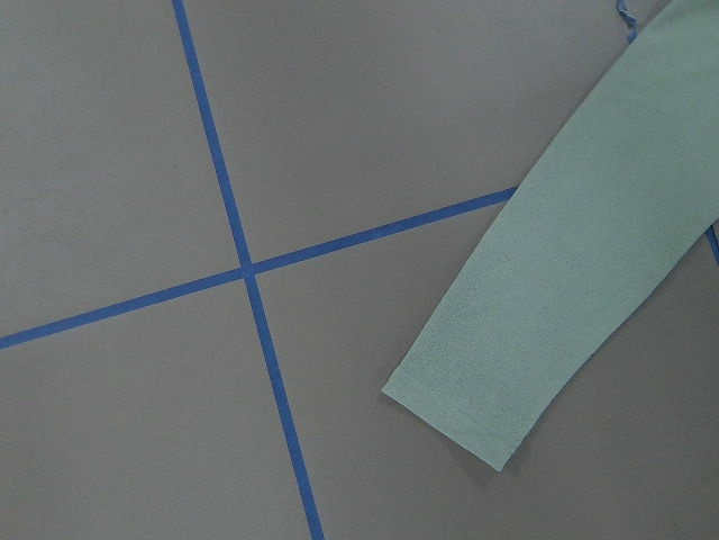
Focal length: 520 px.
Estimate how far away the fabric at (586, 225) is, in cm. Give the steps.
True size ≈ 14.3 cm
Edge pixels: (527, 177), (658, 283)
Size in pixels = √((658 − 527)² + (283 − 177)²) = 169 px
Distance = focal length × true size ÷ size in pixels = 520 × 14.3 ÷ 169 = 44.0 cm
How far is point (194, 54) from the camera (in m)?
0.491
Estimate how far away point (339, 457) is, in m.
0.438
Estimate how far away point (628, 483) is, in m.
0.427
